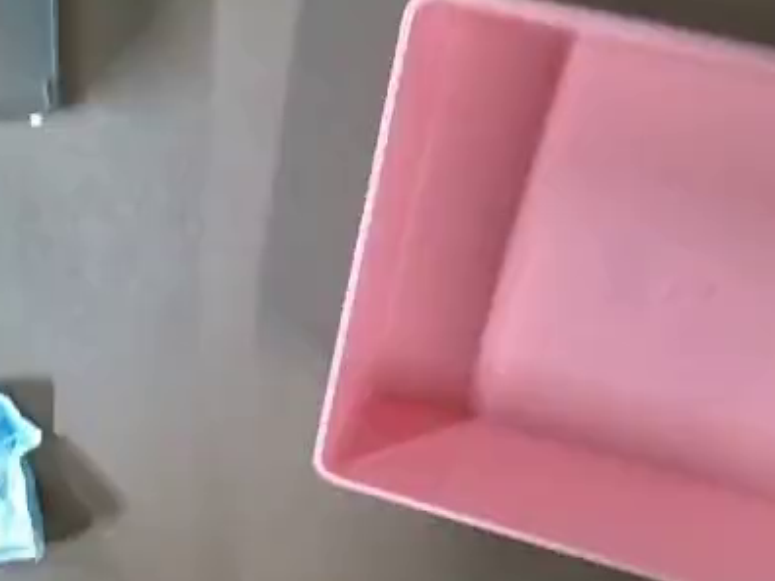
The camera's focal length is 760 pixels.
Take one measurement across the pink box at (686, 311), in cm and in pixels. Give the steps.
True size ≈ 24.4 cm
Opposite edges: (631, 570), (744, 48)
Apparent size = sqrt((744 - 631)^2 + (570 - 48)^2) = 534 px
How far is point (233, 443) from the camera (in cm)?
53.9
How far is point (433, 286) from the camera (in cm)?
44.9
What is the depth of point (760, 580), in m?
0.392
